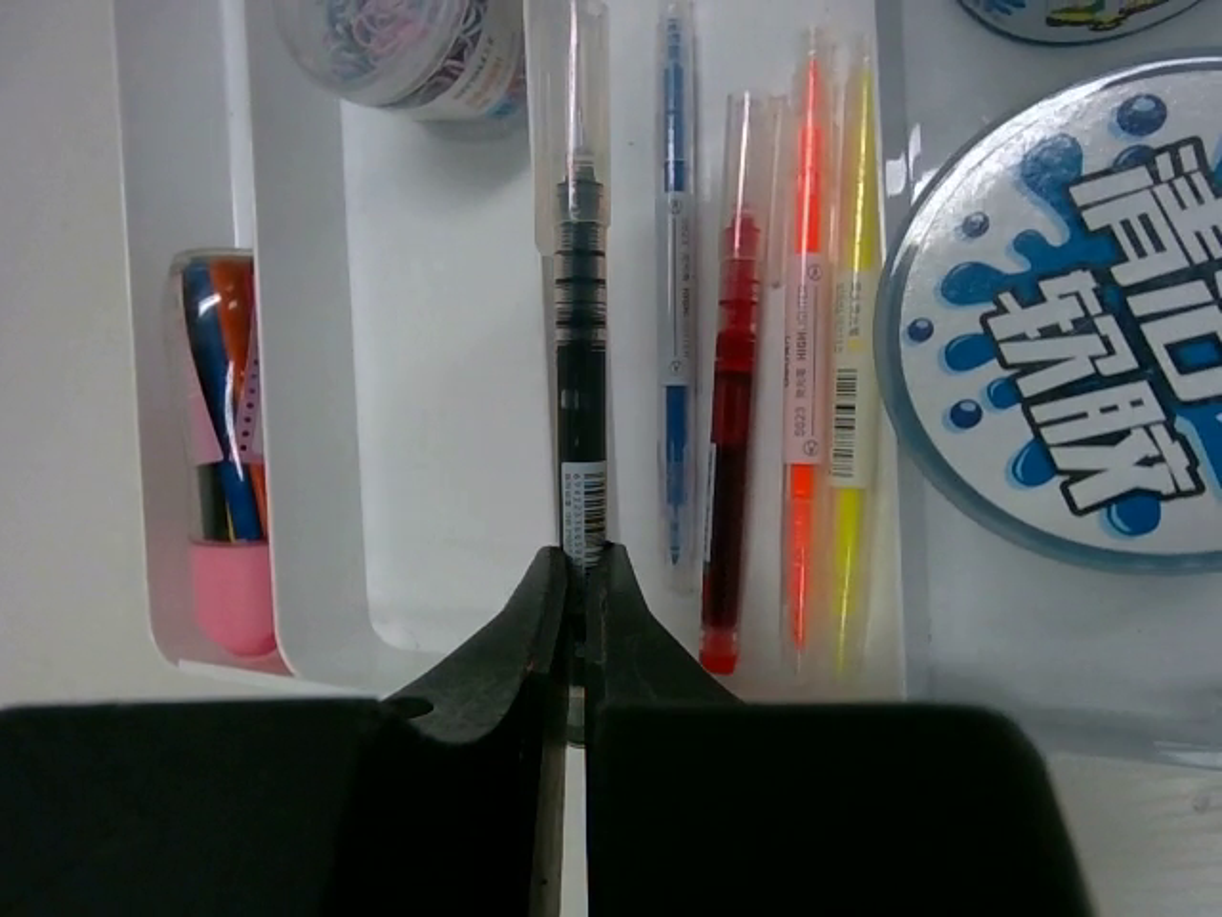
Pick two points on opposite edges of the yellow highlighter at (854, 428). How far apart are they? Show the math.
Actual size ≈ 14.7 cm
Edge pixels: (848, 681), (864, 45)
Apparent size = √((864 − 848)² + (681 − 45)²) = 636 px
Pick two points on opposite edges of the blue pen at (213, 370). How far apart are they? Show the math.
Actual size ≈ 8.9 cm
Edge pixels: (193, 260), (245, 538)
Apparent size = √((245 − 193)² + (538 − 260)²) = 283 px
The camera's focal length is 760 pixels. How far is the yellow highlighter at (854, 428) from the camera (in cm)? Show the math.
Depth = focal length × actual size ÷ apparent size = 760 × 14.7 ÷ 636 = 17.6 cm
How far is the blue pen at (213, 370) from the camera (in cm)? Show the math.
Depth = focal length × actual size ÷ apparent size = 760 × 8.9 ÷ 283 = 23.9 cm
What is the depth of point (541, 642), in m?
0.094
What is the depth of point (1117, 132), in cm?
9.4
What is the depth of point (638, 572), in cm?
20.7
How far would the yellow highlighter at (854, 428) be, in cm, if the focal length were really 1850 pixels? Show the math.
Depth = focal length × actual size ÷ apparent size = 1850 × 14.7 ÷ 636 = 42.8 cm
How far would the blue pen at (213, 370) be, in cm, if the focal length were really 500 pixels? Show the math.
Depth = focal length × actual size ÷ apparent size = 500 × 8.9 ÷ 283 = 15.7 cm
